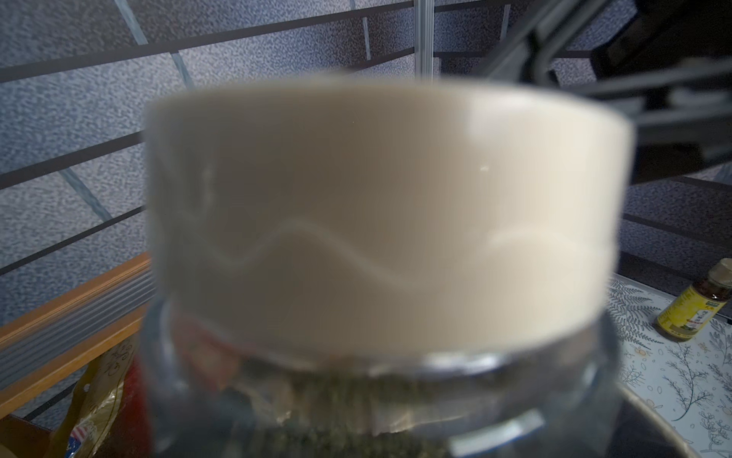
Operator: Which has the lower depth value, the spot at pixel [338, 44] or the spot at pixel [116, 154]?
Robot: the spot at pixel [116, 154]
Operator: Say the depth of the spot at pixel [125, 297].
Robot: 25 centimetres
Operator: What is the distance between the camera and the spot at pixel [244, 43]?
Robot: 40 centimetres
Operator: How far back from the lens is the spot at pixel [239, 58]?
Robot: 40 centimetres
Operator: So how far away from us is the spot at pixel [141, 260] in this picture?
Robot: 28 centimetres
